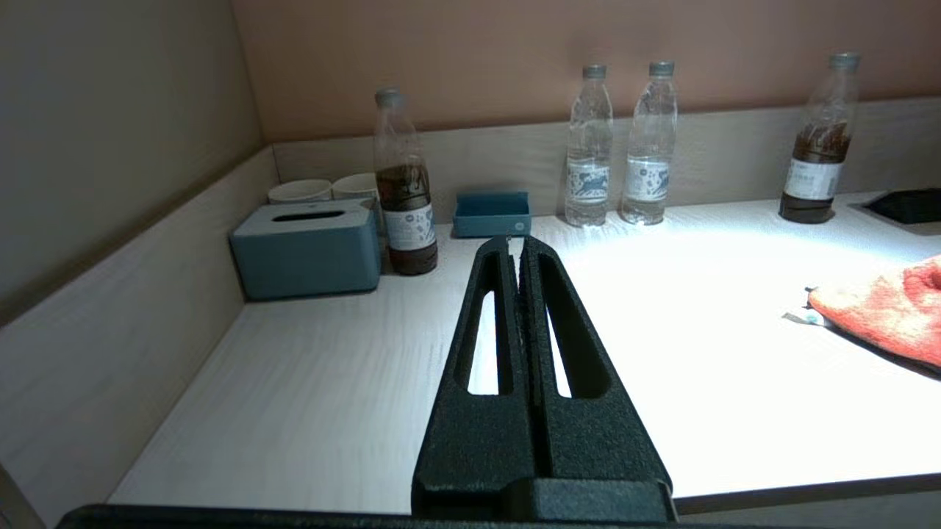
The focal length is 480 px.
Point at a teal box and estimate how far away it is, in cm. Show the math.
Location: (305, 245)
Opposite edges: (234, 255), (377, 242)
Apparent size = √((377 - 234)² + (255 - 242)²) = 144 px
Physical size ≈ 16.8 cm
Depth = focal length × physical size / apparent size = 480 × 16.8 / 144 = 56.0 cm
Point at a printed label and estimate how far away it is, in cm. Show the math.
Location: (811, 177)
Opposite edges: (811, 199), (814, 163)
Apparent size = √((814 - 811)² + (199 - 163)²) = 36 px
Physical size ≈ 5.0 cm
Depth = focal length × physical size / apparent size = 480 × 5.0 / 36 = 66.7 cm
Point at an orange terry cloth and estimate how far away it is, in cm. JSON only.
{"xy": [886, 311], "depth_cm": 42.3}
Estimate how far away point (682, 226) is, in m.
0.71
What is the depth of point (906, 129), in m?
0.75
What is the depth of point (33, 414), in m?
0.29
